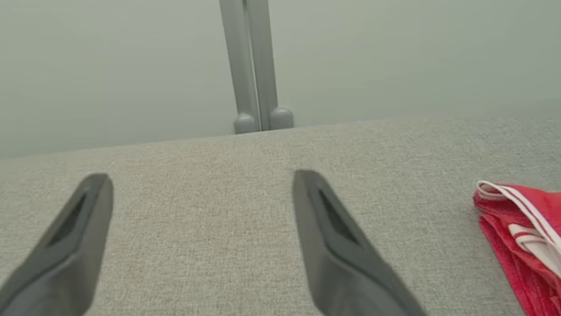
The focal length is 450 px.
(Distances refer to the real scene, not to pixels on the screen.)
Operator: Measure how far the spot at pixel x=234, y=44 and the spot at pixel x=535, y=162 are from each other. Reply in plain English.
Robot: Around 18.7 inches, point to point.
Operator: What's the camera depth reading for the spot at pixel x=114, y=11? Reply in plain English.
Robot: Depth: 27.3 inches.
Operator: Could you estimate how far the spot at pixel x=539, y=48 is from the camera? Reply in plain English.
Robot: Looks like 30.6 inches.
